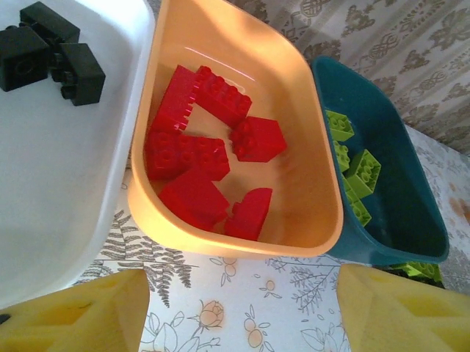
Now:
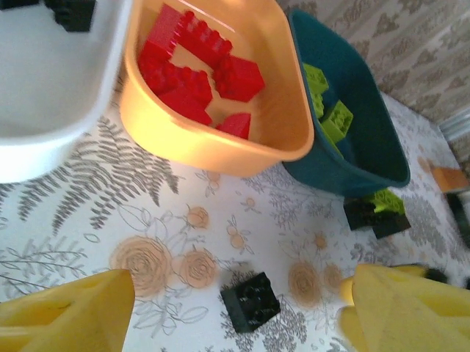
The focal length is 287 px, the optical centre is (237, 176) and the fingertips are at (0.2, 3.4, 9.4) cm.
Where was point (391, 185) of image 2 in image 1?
[429, 260]
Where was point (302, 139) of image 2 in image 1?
[329, 226]
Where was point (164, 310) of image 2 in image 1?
out of view
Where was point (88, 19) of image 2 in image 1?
[98, 89]
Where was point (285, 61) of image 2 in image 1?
[309, 119]
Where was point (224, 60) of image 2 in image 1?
[243, 123]
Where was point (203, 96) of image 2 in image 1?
[219, 169]
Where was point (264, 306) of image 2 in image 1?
out of view
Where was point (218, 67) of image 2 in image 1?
[236, 127]
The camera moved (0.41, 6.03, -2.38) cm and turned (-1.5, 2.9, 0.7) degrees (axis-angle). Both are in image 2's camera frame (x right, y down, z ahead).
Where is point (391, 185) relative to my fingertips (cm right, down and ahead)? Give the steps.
Match in image 1: (429, 260)
Lens distortion: small
Without the rotation = (429, 260) rotated by (1.5, -2.9, -0.7) degrees = (408, 247)
Parallax in y = 247 - 185 = 62 px
Pixels from centre = 247 - 176 = 71 px
Depth = (focal length * move down - pixels from centre * move ahead) / parallax = (287 * 6.03 - 71 * (-2.38)) / 62 = (1730.61 - (-168.98)) / 62 = 1899.59 / 62 = 30.6 cm
Right of the camera: about 16.6 cm
Down from the camera: about 1.0 cm
Offset = (right, down, depth) - fingertips = (16.6, 1.0, 30.6) - (0.2, 3.4, 9.4) = (16.4, -2.4, 21.2) cm
Is that point where the fingertips would close? no
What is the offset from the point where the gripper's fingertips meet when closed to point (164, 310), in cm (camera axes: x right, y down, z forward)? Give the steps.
Match in image 1: out of view, so can't triangulate
Depth by eye: about 18.3 cm
Right of the camera = (x - centre x) * depth / focal length = (164 - 237) * 18.3 / 287 = -4.7 cm
Down from the camera = (y - centre y) * depth / focal length = (310 - 176) * 18.3 / 287 = 8.5 cm
Offset = (right, down, depth) - fingertips = (-4.7, 8.5, 18.3) - (0.2, 3.4, 9.4) = (-4.9, 5.1, 8.9) cm
Is that point where the fingertips would close? no
